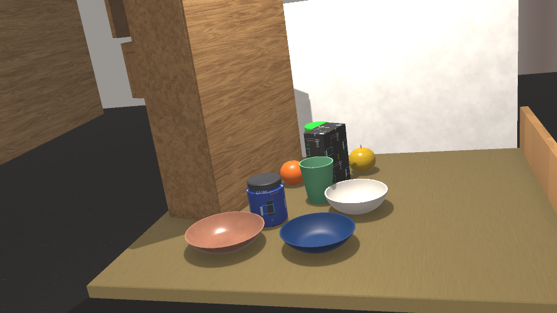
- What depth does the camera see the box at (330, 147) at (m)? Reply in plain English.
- Approximately 1.3 m.
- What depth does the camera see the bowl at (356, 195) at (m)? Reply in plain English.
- Approximately 1.2 m.
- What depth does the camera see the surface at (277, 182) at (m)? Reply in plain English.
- Approximately 1.1 m.
